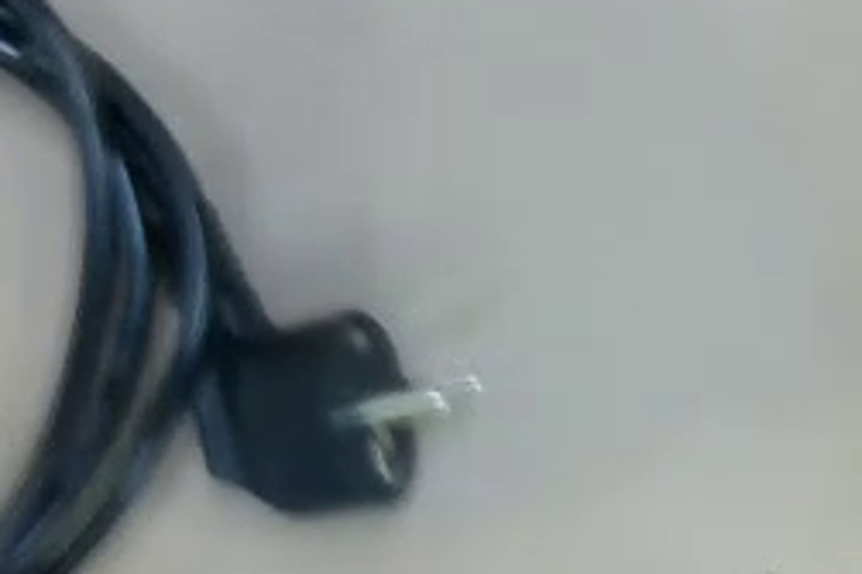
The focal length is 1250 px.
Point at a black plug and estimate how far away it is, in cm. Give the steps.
Location: (307, 407)
Opposite edges: (215, 351), (413, 467)
Size in the image = √((413 - 215)² + (467 - 351)²) = 229 px
Physical size ≈ 4.4 cm
Depth = focal length · physical size / size in the image = 1250 · 4.4 / 229 = 24.0 cm
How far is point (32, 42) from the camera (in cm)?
22.8
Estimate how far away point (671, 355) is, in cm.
25.1
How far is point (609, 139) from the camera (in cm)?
24.4
